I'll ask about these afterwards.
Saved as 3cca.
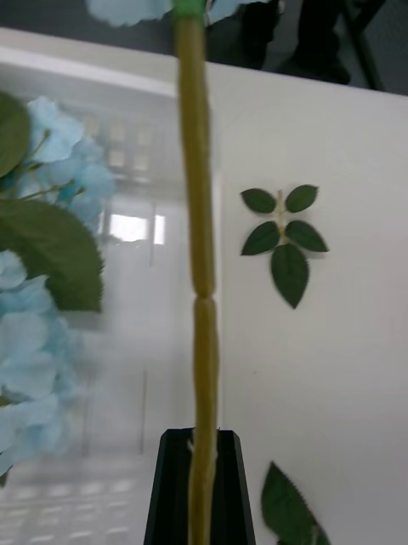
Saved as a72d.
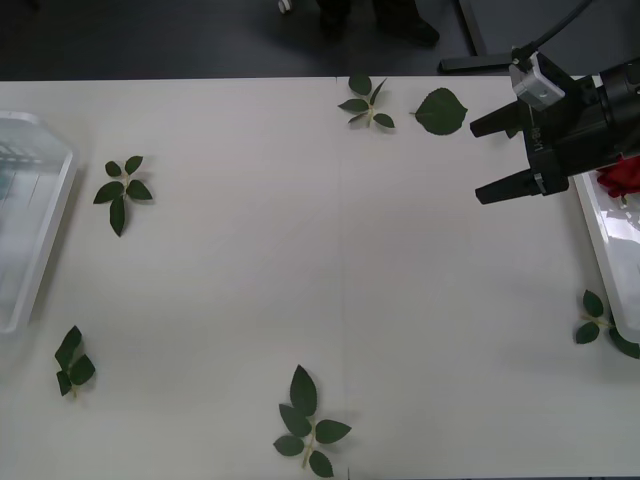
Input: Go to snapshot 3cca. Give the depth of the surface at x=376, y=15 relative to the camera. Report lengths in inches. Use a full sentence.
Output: The surface at x=376, y=15 sits 74 in from the camera.
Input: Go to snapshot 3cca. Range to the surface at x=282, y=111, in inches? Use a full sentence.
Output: The surface at x=282, y=111 is at a depth of 19 in.
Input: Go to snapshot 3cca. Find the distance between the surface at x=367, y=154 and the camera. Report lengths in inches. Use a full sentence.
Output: The surface at x=367, y=154 lies at roughly 19 in from the camera.
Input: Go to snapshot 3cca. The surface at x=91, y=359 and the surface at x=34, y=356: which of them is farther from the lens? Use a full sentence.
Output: Of the surface at x=91, y=359 and the surface at x=34, y=356, the more remote from the camera is the surface at x=91, y=359.
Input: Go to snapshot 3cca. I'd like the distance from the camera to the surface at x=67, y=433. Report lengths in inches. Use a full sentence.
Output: The surface at x=67, y=433 has a depth from the camera of 12 in.
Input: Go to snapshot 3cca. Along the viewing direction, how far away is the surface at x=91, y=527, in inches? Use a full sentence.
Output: The surface at x=91, y=527 lies at roughly 11 in from the camera.
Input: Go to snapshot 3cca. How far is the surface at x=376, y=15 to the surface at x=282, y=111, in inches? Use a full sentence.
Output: The direct distance between the surface at x=376, y=15 and the surface at x=282, y=111 works out to 81 in.
